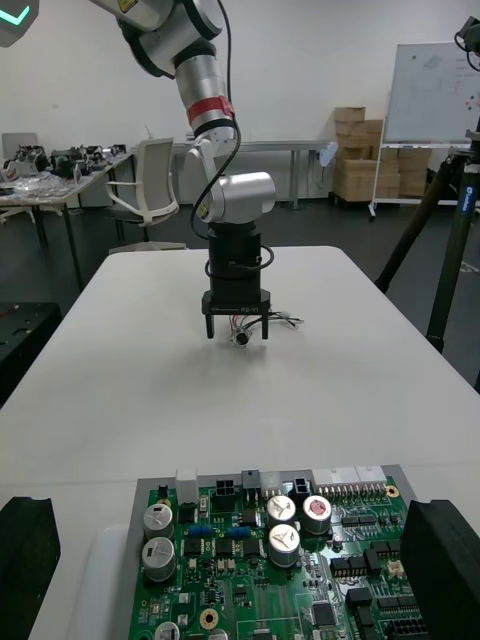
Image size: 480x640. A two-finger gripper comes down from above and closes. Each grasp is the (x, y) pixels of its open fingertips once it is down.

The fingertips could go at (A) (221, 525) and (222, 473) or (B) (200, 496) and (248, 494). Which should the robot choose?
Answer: A

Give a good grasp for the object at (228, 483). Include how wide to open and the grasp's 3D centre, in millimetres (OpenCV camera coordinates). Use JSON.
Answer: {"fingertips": [[220, 463], [227, 540]], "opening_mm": 59, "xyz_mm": [-7, 119, 263]}

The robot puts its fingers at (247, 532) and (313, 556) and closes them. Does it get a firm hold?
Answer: Yes

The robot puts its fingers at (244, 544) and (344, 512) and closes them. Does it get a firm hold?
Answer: Yes

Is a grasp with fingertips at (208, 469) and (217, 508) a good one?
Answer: No

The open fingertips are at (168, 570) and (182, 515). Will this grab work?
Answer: No

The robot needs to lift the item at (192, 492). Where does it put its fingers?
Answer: [[152, 502], [221, 484]]

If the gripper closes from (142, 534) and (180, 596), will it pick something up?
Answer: No

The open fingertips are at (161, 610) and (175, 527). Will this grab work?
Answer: No

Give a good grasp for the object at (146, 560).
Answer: [[132, 562], [188, 567]]

